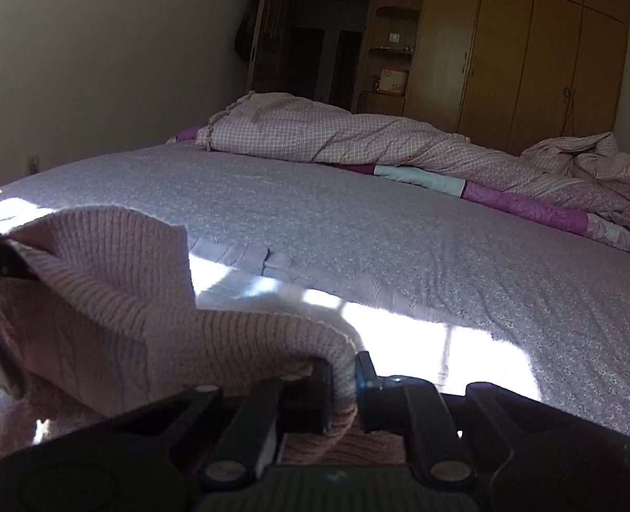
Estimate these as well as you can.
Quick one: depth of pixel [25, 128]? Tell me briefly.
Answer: It's 1.43 meters away.
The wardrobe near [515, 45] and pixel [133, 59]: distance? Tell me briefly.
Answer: Around 2.60 meters.
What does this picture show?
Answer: A black gripper holds a pink knitted garment over a bed with a greyish sheet and a bunched-up checked quilt, with a wooden wardrobe in the background.
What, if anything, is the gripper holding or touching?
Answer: The gripper is holding a piece of ribbed pink knitwear.
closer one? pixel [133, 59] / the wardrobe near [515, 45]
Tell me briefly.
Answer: It looks like pixel [133, 59] is nearer.
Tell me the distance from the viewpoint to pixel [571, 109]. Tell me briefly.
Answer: Looks like 2.27 meters.
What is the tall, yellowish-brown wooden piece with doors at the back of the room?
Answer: A wardrobe
